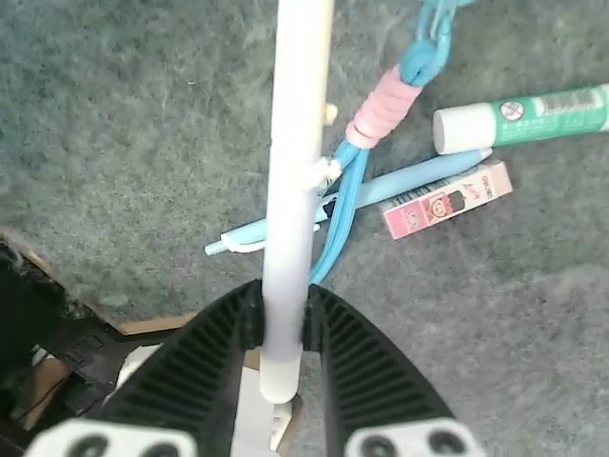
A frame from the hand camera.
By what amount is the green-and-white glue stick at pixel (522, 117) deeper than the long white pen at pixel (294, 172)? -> Approx. 7.5 cm
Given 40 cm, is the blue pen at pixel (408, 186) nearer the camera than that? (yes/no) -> Yes
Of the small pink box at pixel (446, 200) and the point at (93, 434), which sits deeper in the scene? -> The small pink box at pixel (446, 200)
